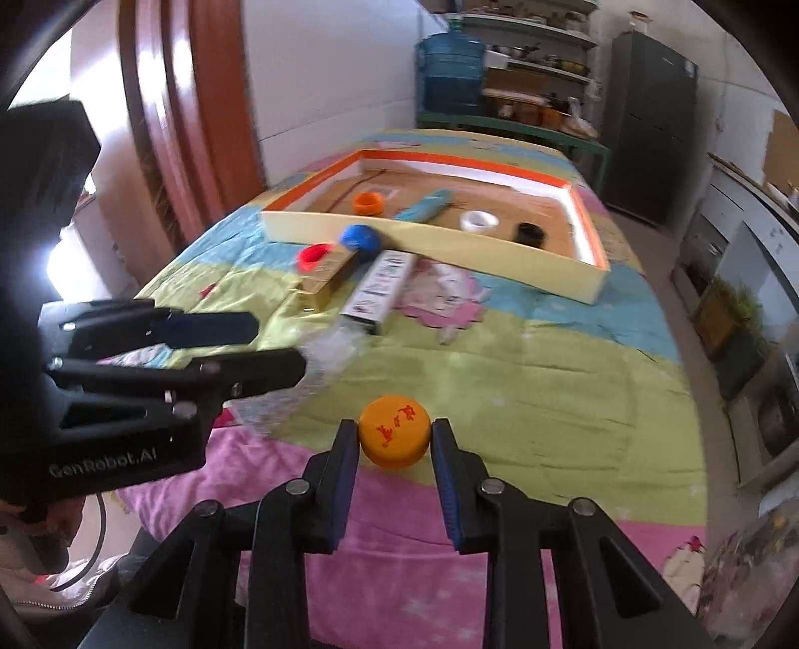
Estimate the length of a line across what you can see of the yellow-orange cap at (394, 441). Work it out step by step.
Physical span ~ 3.0 cm
Edge pixels: (394, 395), (394, 469)
Apparent span = 469 - 395 = 74 px
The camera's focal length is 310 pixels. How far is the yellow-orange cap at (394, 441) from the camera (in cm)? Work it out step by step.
Distance = focal length * physical span / apparent span = 310 * 3.0 / 74 = 12.6 cm
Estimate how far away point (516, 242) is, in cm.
24.8
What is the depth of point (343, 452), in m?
0.096
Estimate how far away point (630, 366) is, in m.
0.163
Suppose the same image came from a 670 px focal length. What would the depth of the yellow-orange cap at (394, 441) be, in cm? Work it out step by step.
Distance = focal length * physical span / apparent span = 670 * 3.0 / 74 = 27.2 cm
